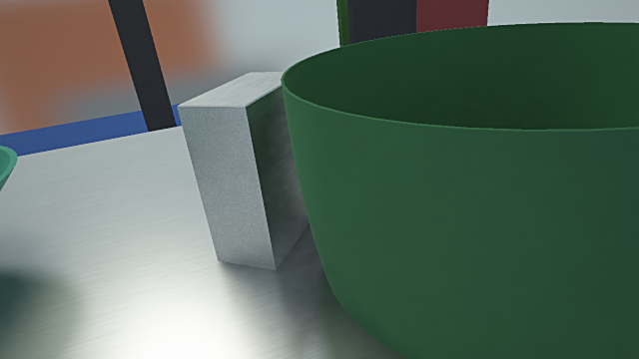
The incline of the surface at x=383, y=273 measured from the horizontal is 85 degrees.
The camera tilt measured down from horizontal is 26 degrees.
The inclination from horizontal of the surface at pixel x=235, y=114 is 90 degrees.
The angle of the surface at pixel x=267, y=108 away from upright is 0 degrees.
